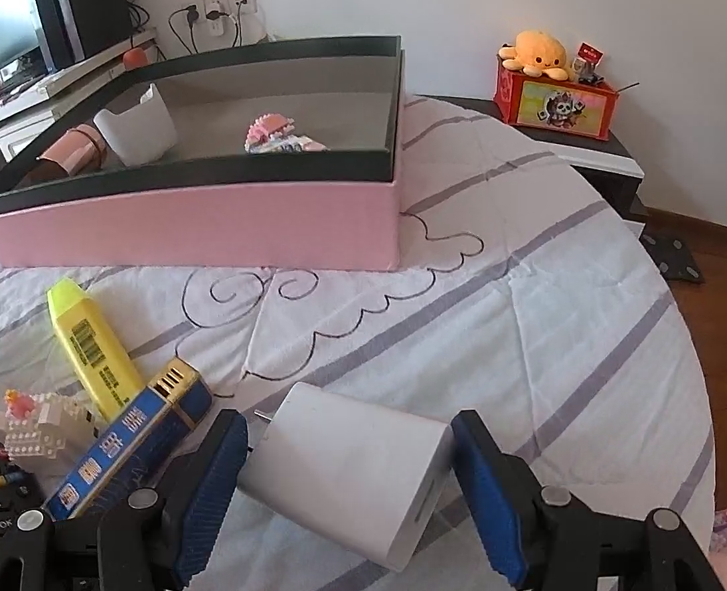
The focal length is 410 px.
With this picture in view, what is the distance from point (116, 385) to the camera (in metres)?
0.14

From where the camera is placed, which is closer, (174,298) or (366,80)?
(174,298)

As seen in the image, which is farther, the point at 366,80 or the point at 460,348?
the point at 366,80

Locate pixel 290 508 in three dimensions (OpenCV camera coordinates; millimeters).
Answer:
(-18, 53, 91)

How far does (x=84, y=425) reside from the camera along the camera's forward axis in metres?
0.12

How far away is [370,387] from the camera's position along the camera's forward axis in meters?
0.14

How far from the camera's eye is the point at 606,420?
126 millimetres

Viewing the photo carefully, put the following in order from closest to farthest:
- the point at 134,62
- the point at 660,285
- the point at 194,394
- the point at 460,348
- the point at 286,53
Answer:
the point at 194,394, the point at 460,348, the point at 660,285, the point at 286,53, the point at 134,62

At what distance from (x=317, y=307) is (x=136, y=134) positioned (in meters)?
0.20

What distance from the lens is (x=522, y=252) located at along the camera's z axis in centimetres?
19.0

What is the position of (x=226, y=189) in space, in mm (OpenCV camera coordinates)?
(-57, -45, 161)

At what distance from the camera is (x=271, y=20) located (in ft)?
3.39

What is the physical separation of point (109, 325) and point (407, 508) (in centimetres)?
16.2

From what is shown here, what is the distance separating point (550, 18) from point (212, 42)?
105.0cm

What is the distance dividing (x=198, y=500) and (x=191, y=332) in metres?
0.10

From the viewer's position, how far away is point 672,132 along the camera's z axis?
108.7 cm

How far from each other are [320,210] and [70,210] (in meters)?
0.14

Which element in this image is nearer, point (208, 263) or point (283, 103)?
point (208, 263)

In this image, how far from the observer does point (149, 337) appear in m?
0.17

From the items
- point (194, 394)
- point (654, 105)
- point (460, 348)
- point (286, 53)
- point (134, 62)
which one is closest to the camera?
point (194, 394)

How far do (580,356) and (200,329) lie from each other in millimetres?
160

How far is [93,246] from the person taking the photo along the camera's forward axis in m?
0.19

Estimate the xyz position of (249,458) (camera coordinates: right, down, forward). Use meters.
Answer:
(-0.031, 0.044, 0.103)
